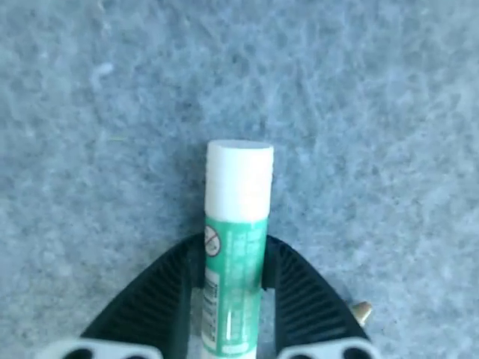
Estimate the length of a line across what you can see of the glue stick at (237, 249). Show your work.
True span ≈ 1.8 cm
Edge pixels: (205, 248), (263, 251)
Span in pixels = √((263 − 205)² + (251 − 248)²) = 58 px
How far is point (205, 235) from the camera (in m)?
0.106
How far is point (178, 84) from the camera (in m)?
0.104
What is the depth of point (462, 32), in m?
0.100
